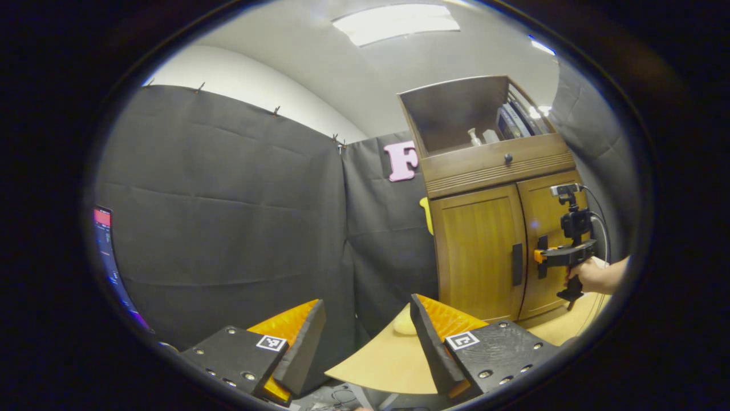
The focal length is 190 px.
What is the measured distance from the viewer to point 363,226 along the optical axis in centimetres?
144.1

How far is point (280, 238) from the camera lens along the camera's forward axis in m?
0.97

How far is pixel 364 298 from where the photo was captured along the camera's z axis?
1.30 m

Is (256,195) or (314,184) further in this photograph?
(314,184)

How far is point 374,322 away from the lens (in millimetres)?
1243

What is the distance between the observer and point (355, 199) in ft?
5.01

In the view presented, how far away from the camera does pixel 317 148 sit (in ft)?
4.97

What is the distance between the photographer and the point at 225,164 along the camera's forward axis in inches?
32.23

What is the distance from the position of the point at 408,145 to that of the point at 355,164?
525mm

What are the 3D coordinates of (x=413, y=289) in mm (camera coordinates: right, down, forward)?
(382, 713, 1247)

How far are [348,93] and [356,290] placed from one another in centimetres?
303.1

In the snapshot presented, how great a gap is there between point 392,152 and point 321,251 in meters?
1.11

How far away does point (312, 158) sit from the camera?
4.671 feet

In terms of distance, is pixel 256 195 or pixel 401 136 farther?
pixel 401 136

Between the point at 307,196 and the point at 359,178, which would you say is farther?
the point at 359,178

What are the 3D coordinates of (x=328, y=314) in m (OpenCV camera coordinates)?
(-0.230, 0.787, 0.980)

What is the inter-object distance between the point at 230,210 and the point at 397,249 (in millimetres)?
1165
